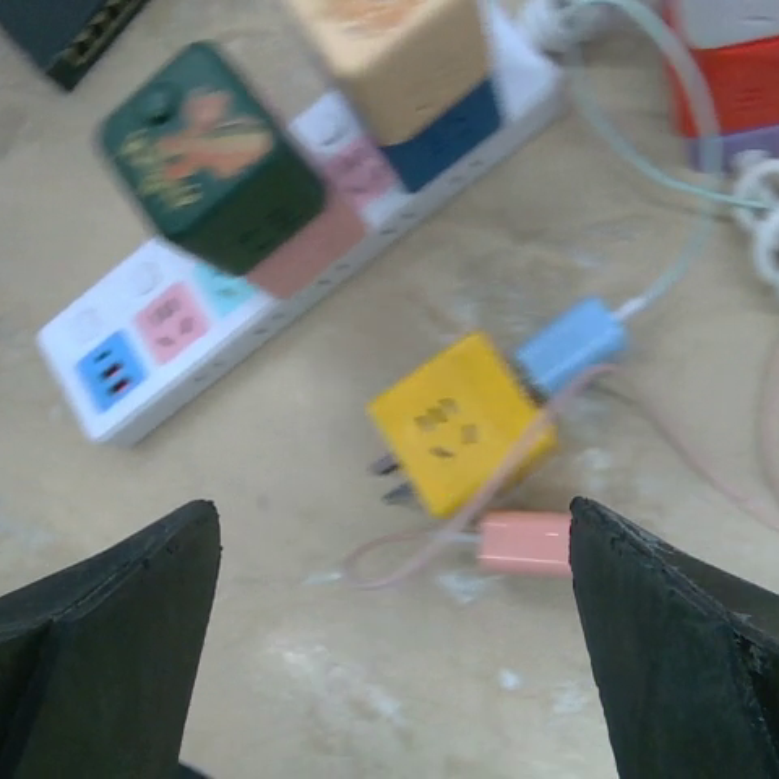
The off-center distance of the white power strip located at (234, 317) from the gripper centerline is 8cm left.
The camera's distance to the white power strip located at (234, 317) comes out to 36cm.
